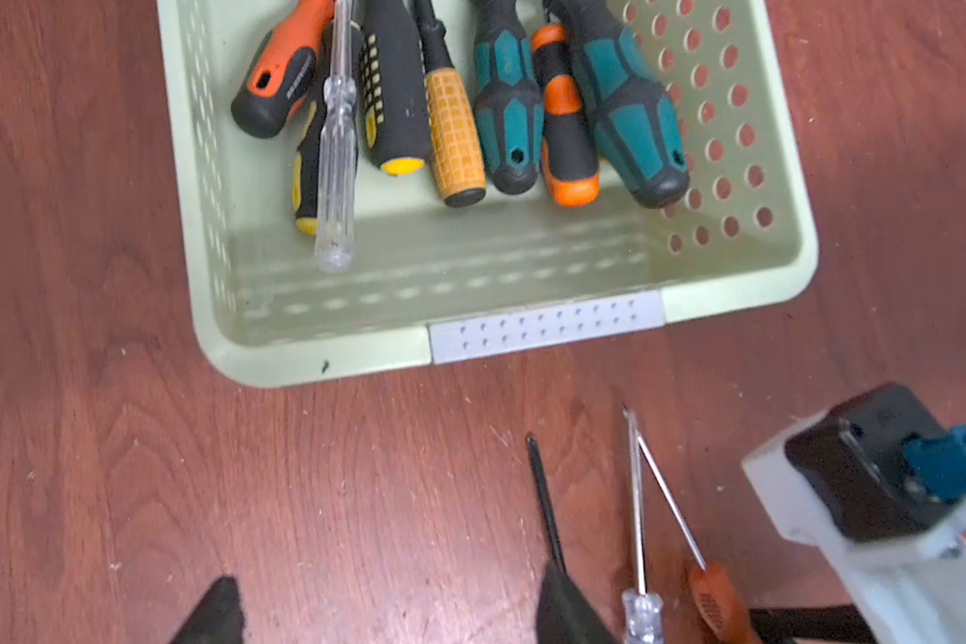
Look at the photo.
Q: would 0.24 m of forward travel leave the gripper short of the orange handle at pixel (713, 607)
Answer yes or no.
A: no
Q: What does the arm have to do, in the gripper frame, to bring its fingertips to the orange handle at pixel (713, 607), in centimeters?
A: It's 13.4 cm to the right, 15.5 cm down and 10.0 cm forward in the gripper's frame.
